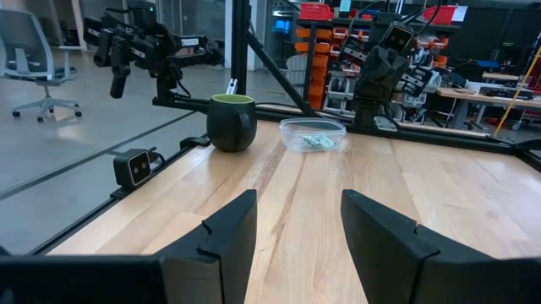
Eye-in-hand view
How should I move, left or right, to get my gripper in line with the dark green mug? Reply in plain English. It's left for the dark green mug.
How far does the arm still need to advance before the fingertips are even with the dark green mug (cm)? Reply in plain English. Roughly 41.1cm ahead of the tips.
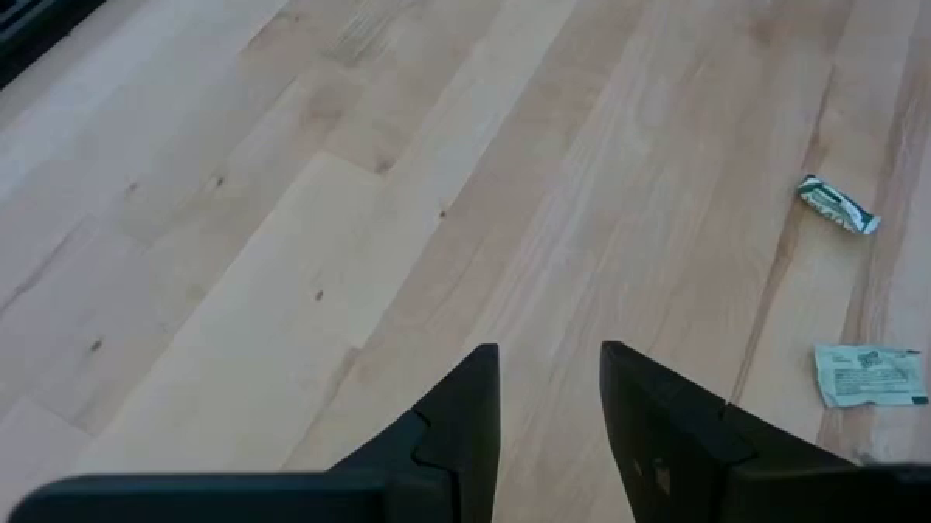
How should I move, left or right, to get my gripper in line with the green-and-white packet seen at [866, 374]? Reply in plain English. It's right for the green-and-white packet seen at [866, 374].
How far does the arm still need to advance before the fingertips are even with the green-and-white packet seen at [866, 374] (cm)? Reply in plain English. Roughly 14.0cm ahead of the tips.
